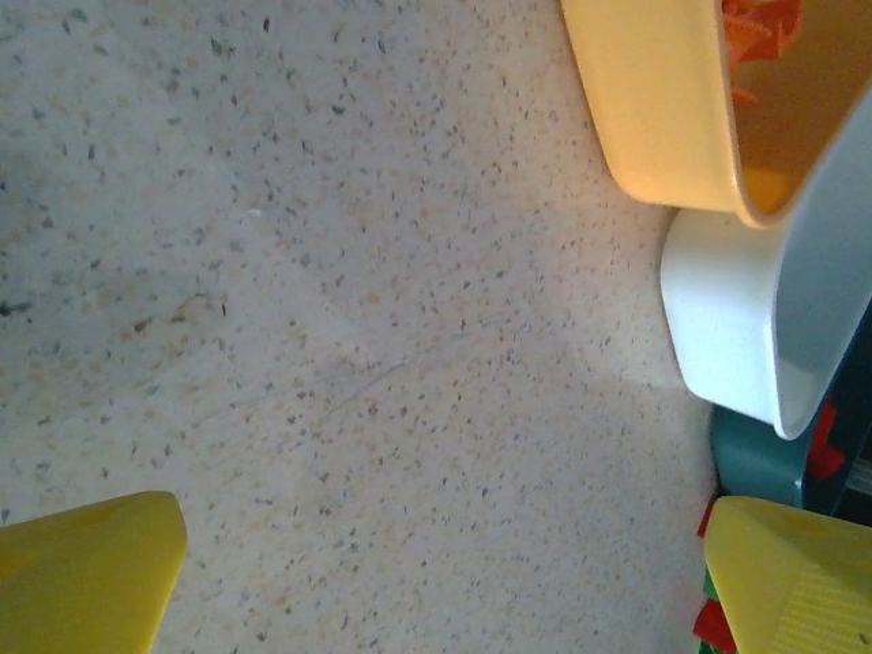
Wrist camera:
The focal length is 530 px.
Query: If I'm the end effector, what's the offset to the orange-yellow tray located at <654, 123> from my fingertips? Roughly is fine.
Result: 0.08 m to the right, 0.05 m up, 0.15 m forward
